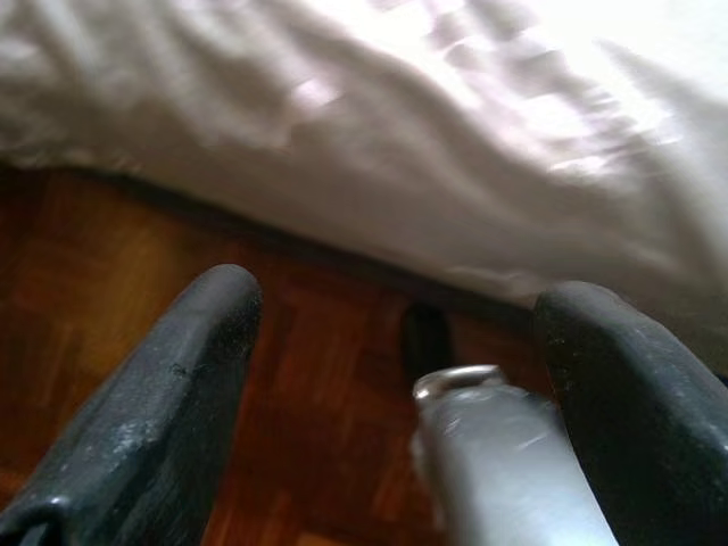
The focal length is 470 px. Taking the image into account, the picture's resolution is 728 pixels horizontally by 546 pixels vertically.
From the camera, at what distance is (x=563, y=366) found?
0.09m

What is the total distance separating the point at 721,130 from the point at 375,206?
167 mm

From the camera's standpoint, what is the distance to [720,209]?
8.43 inches

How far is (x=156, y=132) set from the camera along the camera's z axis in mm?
245

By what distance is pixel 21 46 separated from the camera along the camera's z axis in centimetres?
23.7

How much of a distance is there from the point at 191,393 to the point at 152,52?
222 mm

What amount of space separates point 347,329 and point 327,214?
42.6 centimetres

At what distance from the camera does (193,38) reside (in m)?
0.22

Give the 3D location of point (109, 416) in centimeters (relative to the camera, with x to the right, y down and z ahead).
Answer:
(-3.1, 1.8, 5.6)

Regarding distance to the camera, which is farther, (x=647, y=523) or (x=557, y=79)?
(x=557, y=79)

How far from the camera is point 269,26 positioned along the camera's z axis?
0.22 metres

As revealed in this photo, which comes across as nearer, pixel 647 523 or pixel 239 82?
pixel 647 523

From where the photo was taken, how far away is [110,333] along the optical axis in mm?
716

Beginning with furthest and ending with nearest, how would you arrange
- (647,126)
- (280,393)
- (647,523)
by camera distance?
(280,393) > (647,126) > (647,523)

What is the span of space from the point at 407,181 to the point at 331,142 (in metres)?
0.04

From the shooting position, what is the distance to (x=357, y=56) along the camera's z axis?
21.7 cm

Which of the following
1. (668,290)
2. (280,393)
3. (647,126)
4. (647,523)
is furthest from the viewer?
(280,393)

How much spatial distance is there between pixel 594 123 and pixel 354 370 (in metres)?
0.53

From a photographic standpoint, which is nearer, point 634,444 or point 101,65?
point 634,444

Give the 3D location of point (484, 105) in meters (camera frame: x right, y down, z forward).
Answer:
(0.055, -0.078, 0.215)

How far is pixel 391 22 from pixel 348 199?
3.52 inches

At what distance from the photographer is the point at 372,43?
21.6 centimetres

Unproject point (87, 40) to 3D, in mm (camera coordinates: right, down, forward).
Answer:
(-141, -116, 230)
